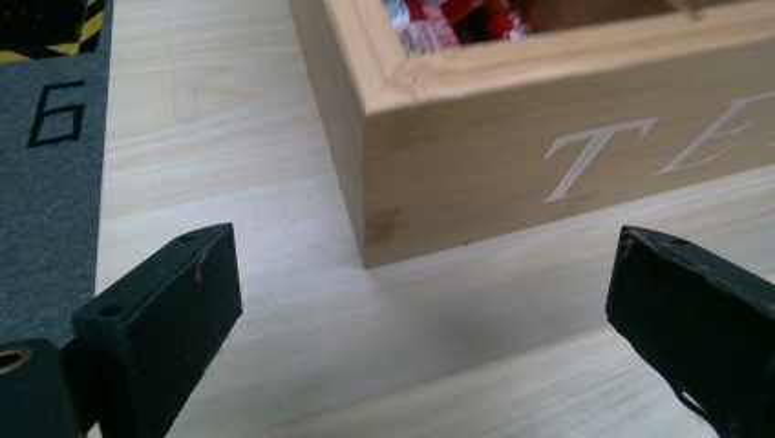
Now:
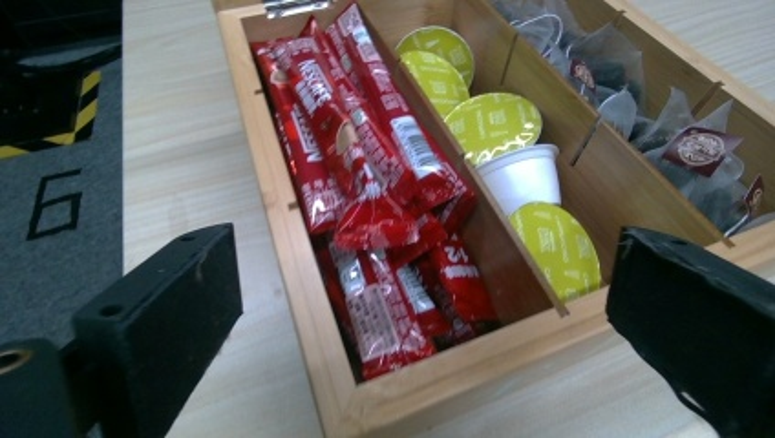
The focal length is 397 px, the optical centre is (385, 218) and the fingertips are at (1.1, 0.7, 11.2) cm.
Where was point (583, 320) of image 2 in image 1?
[725, 26]
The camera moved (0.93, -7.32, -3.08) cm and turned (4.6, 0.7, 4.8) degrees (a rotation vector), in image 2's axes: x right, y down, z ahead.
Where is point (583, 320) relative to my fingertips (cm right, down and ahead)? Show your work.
In image 1: (725, 26)
Lens distortion: small
Corrected for the turn = (725, 26) rotated by (-4.6, -0.7, -4.8) degrees = (689, 40)
Shift in y = 40 − 320 = -280 px
Pixels from centre = 40 − 218 = -178 px
Depth = (focal length × move down − pixels from centre × move ahead) ÷ shift = (397 × (-7.32) − (-178) × (-3.08)) ÷ (-280) = (-2906.04 − 548.24) ÷ (-280) = -3454.28 ÷ (-280) = 12.3 cm
Right of the camera = (x − centre x) × depth ÷ focal length = (583 − 385) × 12.3 ÷ 397 = 6.1 cm
Down from the camera = (y − centre y) × depth ÷ focal length = (320 − 218) × 12.3 ÷ 397 = 3.2 cm
Offset = (right, down, depth) − fingertips = (6.1, 3.2, 12.3) − (1.1, 0.7, 11.2) = (5.0, 2.5, 1.1) cm
Is that point where the fingertips would close? no
